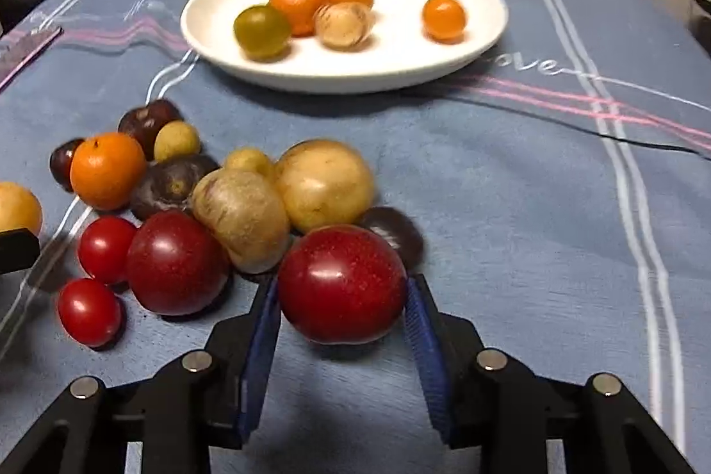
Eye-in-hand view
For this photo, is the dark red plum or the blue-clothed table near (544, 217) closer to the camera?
I'd say the dark red plum.
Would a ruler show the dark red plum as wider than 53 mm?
No
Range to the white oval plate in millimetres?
204 mm from the camera.
